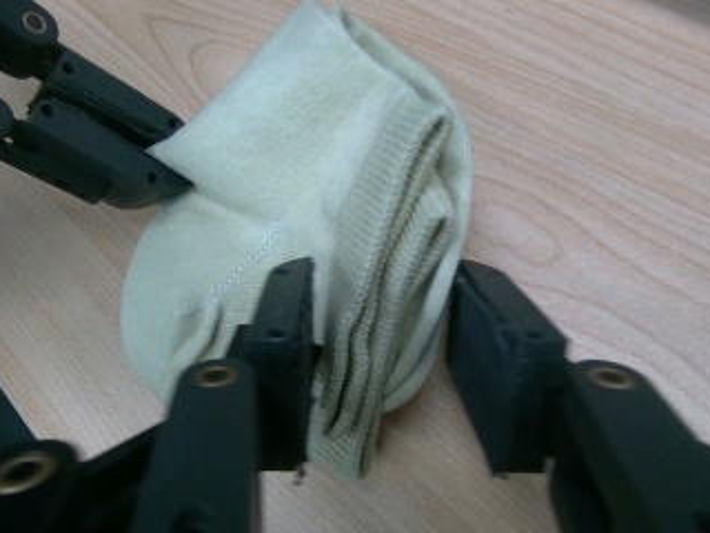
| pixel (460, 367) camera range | 9.2 cm |
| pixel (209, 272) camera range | 9.9 cm |
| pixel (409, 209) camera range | 8.6 cm |
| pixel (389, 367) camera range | 9.0 cm |
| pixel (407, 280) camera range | 8.6 cm |
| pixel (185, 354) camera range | 9.6 cm |
